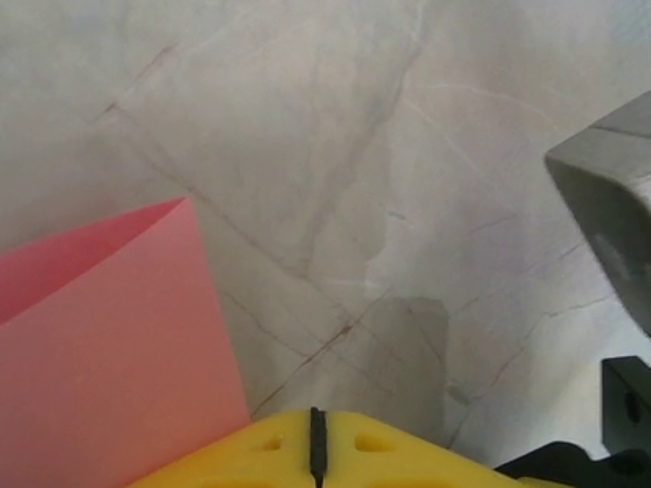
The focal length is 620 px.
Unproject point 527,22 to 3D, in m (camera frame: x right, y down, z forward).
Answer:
(0.047, -0.051, 0.140)

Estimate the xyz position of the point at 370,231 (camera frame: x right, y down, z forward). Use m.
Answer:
(0.008, -0.002, 0.112)

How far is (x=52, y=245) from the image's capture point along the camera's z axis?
7.0cm

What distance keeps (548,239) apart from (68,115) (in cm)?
13.4

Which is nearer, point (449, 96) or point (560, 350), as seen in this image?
point (449, 96)

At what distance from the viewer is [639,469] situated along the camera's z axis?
0.393 ft

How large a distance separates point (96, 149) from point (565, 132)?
0.429 ft

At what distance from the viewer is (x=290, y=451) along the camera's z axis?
0.08m

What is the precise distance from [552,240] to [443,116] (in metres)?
0.07

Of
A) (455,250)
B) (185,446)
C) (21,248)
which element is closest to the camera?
(21,248)

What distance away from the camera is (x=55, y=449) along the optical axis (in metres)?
0.07

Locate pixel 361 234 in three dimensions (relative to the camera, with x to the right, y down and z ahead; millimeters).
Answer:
(6, -2, 110)

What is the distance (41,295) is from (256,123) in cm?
3.7

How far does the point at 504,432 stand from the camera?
168 millimetres

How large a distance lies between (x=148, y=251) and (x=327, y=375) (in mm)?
44

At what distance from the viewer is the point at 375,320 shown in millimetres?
118

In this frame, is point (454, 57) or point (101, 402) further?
point (454, 57)

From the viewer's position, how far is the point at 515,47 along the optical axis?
0.14m

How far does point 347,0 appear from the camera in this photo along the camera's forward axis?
0.10m

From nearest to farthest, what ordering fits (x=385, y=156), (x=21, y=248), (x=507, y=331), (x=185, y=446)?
1. (x=21, y=248)
2. (x=185, y=446)
3. (x=385, y=156)
4. (x=507, y=331)

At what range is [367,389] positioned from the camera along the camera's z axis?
120 mm

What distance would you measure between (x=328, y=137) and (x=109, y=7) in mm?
41

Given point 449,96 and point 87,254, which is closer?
point 87,254
